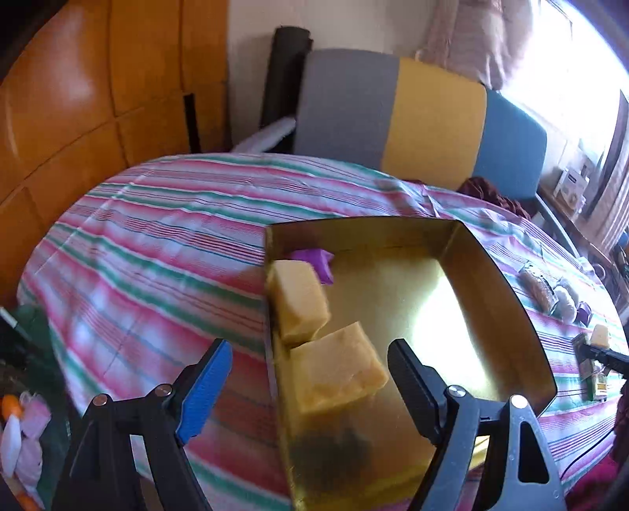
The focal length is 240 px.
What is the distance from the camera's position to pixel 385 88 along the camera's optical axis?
0.686m

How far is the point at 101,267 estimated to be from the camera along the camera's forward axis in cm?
27.1

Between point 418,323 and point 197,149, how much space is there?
118.3cm

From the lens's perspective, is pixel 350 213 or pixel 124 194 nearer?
pixel 350 213

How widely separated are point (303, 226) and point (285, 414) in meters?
0.195

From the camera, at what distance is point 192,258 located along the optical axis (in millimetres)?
296

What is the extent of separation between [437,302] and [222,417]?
10.31 inches

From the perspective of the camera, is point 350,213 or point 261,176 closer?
point 350,213

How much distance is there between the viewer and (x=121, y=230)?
332 millimetres

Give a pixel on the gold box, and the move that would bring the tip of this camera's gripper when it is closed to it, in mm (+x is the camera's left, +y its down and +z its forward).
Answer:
[507,287], offset (-238, -19, 86)

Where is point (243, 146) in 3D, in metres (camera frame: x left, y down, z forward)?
(0.190, -0.368, 0.609)

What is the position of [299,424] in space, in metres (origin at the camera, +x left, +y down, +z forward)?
(0.008, 0.125, 0.174)

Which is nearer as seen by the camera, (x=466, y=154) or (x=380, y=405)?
(x=380, y=405)

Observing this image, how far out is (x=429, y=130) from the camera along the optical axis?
72.4 cm

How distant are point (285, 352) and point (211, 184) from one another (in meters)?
0.377

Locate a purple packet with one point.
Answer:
(317, 260)

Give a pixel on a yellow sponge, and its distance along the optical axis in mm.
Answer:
(338, 372), 173 mm

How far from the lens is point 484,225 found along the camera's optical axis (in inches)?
15.20

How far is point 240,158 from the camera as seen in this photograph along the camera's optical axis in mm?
485

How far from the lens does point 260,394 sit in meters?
0.191
